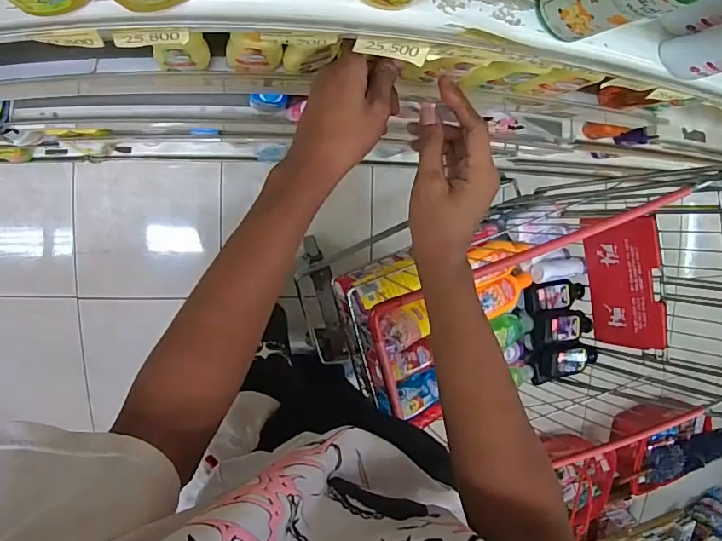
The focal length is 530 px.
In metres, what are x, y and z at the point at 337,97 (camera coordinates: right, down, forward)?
(-0.018, -0.134, 0.389)

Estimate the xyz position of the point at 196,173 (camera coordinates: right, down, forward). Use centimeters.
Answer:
(-46.0, -26.8, 139.3)

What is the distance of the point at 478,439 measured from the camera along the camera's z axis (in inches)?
15.06

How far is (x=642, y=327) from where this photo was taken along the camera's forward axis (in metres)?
0.88

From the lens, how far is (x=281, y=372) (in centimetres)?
136.1

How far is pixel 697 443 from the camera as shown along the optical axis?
170.2 centimetres

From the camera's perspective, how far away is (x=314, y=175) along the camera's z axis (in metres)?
0.39

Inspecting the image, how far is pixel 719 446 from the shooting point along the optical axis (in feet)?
5.69

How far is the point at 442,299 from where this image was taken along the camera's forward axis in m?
0.42

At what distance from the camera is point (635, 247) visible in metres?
0.84

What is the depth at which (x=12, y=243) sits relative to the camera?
1.25m

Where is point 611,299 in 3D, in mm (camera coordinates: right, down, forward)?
(483, 61, 928)
